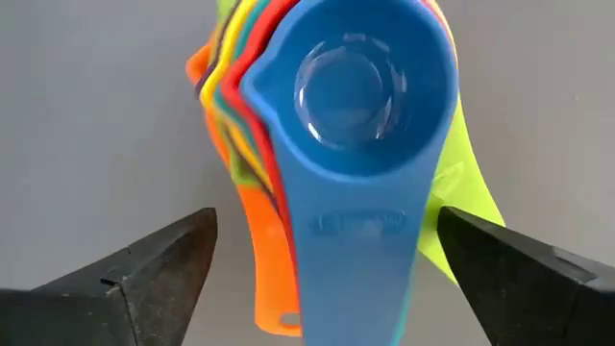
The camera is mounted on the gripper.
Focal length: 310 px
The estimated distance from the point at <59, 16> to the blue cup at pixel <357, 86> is 7.5in.
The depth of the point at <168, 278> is 3.0in.
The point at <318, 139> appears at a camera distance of 3.9in.
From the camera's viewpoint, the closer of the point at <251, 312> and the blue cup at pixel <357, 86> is the blue cup at pixel <357, 86>.
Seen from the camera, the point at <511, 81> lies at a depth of 6.3in.
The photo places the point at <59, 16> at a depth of 7.0in.
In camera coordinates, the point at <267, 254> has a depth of 4.3in.
